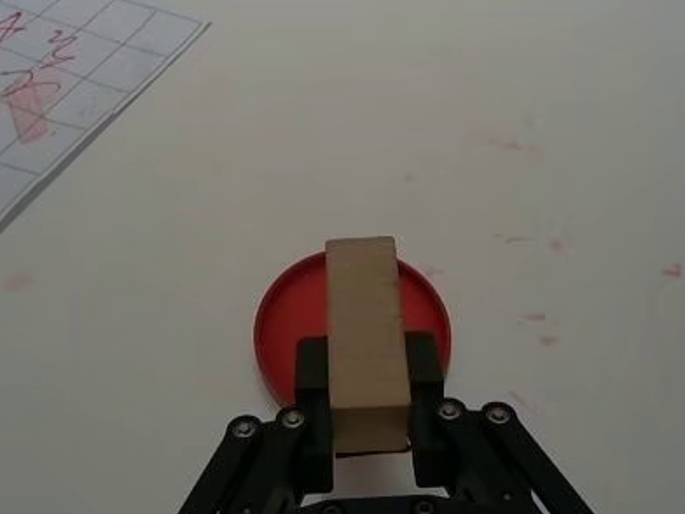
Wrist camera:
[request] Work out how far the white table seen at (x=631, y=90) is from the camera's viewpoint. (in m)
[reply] 0.329 m, roughly.
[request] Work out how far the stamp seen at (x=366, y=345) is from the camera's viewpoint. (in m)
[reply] 0.161 m, roughly.
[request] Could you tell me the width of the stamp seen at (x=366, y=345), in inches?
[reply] 0.7 in or so.
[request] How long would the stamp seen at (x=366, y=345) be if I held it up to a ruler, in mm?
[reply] Around 51 mm long.
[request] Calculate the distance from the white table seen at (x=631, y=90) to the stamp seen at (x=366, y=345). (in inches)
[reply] 9.0 in or so.
